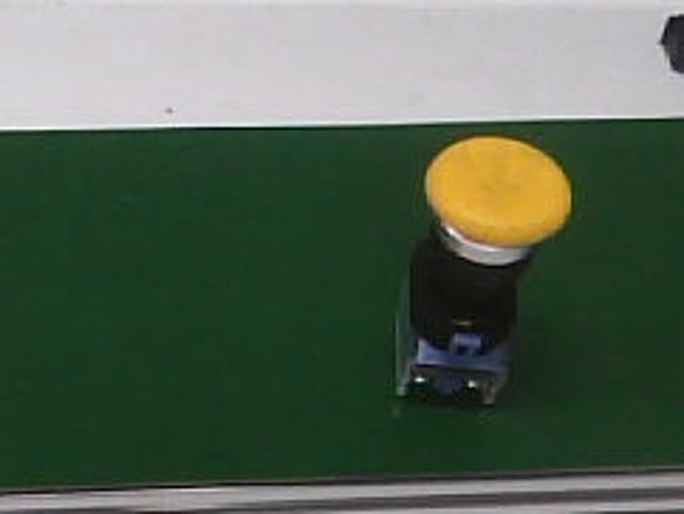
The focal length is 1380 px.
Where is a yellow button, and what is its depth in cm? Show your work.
Pixel: (501, 193)
Opposite edges: (428, 192), (569, 192)
Apparent size = 569 − 428 = 141 px
Physical size ≈ 3.6 cm
Distance from the camera = focal length × physical size / apparent size = 1380 × 3.6 / 141 = 35.2 cm
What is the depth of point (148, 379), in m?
0.416
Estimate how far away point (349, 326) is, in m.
0.432
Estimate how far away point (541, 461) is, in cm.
40.3
